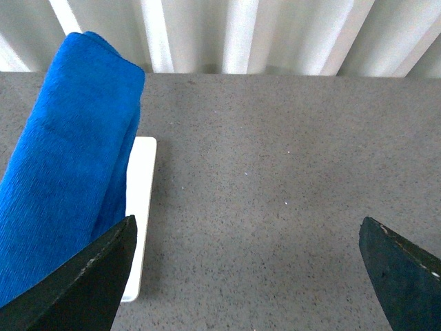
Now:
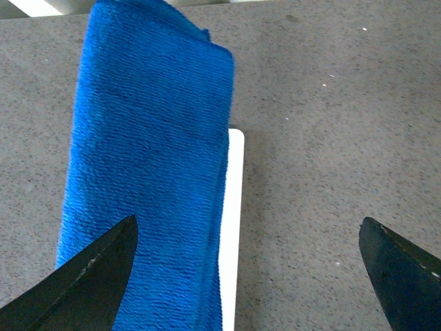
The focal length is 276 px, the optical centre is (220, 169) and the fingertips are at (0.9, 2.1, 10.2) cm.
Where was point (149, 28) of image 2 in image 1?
[97, 47]
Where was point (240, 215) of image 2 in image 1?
[151, 193]
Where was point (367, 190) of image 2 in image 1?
[240, 174]
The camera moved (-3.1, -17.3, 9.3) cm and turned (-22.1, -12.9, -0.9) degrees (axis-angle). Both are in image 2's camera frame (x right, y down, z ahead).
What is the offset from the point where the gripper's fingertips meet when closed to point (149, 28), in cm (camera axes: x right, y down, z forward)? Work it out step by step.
Same point in image 1: (97, 47)
Lens distortion: small
Corrected for the turn = (97, 47) rotated by (22.1, 12.9, 0.9) degrees = (145, -99)
Shift in y = -99 - 28 = -127 px
Pixels from centre = -99 - 169 = -268 px
Depth = (focal length * move down - pixels from centre * move ahead) / shift = (276 * (-17.3) - (-268) * 9.3) / (-127) = (-4774.8 - (-2492.4)) / (-127) = -2282.4 / (-127) = 18.0 cm
Right of the camera = (x - centre x) * depth / focal length = (149 - 220) * 18.0 / 276 = -4.6 cm
Down from the camera = (y - centre y) * depth / focal length = (28 - 169) * 18.0 / 276 = -9.2 cm
From the fingertips = (right, down, depth) - fingertips = (-4.6, -9.2, 18.0) - (0.9, 2.1, 10.2) = (-5.5, -11.3, 7.8) cm
Between the fingers? no
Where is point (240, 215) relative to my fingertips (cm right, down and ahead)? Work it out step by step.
Same point in image 1: (151, 193)
Lens distortion: small
Corrected for the turn = (151, 193) rotated by (22.1, 12.9, 0.9) degrees = (214, 84)
Shift in y = 84 - 215 = -131 px
Pixels from centre = 84 - 169 = -85 px
Depth = (focal length * move down - pixels from centre * move ahead) / shift = (276 * (-17.3) - (-85) * 9.3) / (-131) = (-4774.8 - (-790.5)) / (-131) = -3984.3 / (-131) = 30.4 cm
Right of the camera = (x - centre x) * depth / focal length = (240 - 220) * 30.4 / 276 = 2.2 cm
Down from the camera = (y - centre y) * depth / focal length = (215 - 169) * 30.4 / 276 = 5.1 cm
From the fingertips = (right, down, depth) - fingertips = (2.2, 5.1, 30.4) - (0.9, 2.1, 10.2) = (1.3, 3.0, 20.2) cm
Between the fingers? no
